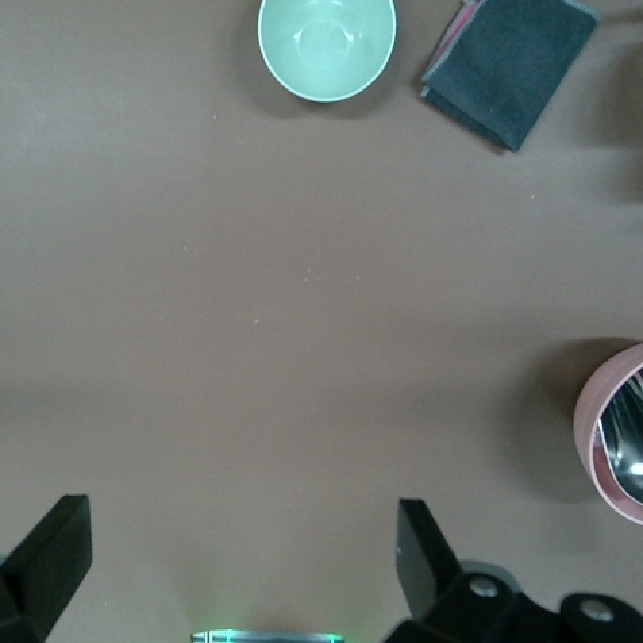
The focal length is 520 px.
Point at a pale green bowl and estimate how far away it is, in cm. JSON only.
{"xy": [326, 45], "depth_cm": 49.1}
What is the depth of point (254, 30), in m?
0.499
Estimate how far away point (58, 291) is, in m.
0.562
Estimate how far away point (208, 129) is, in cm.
52.1
